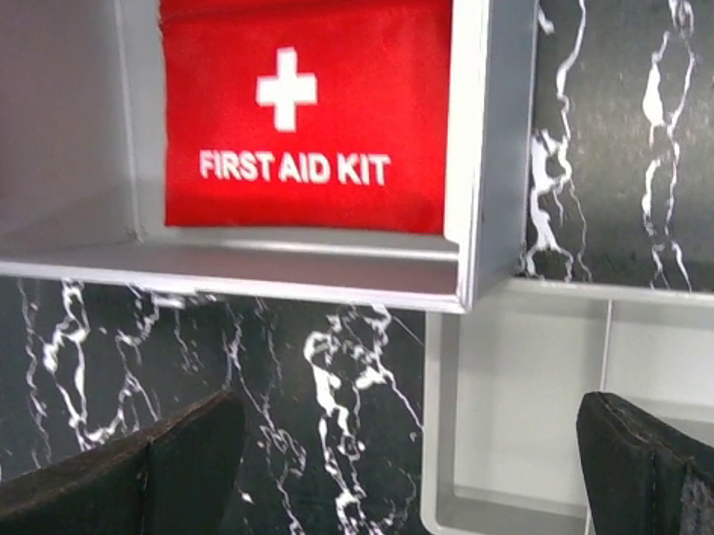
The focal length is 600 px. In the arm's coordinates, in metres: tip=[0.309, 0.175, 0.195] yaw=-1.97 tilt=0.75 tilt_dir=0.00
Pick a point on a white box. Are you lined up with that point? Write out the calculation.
White box: at (59, 56)
Going straight down, the gripper lands at: (532, 303)
Gap right in the picture: about -0.246 m
Gap up in the picture: about 0.126 m
Picture right, in the arm's axes = (cos(yaw), sin(yaw)) = (cos(-1.97), sin(-1.97)) = (-0.389, -0.921)
Picture up, in the arm's axes = (-sin(yaw), cos(yaw)) = (0.921, -0.389)
Move = gap right * picture right + gap up * picture up = -0.246 * (-0.389, -0.921) + 0.126 * (0.921, -0.389) = (0.212, 0.178) m
New position = tip + move = (0.309, 0.175) + (0.212, 0.178) = (0.521, 0.353) m
Length of the move = sqrt(0.212^2 + 0.178^2) = 0.277 m
Lined up (within 0.02 m)? 0.277 >= 0.02, so no
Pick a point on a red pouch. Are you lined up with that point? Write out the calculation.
Red pouch: at (309, 73)
Going straight down, the gripper lands at: (532, 303)
Gap right in the picture: about -0.103 m
Gap up in the picture: about 0.111 m
Picture right, in the arm's axes = (cos(yaw), sin(yaw)) = (cos(-1.97), sin(-1.97)) = (-0.389, -0.921)
Picture up, in the arm's axes = (-sin(yaw), cos(yaw)) = (0.921, -0.389)
Move = gap right * picture right + gap up * picture up = -0.103 * (-0.389, -0.921) + 0.111 * (0.921, -0.389) = (0.142, 0.052) m
New position = tip + move = (0.309, 0.175) + (0.142, 0.052) = (0.451, 0.227) m
Length of the move = sqrt(0.142^2 + 0.052^2) = 0.151 m
Lined up (within 0.02 m)? 0.151 >= 0.02, so no
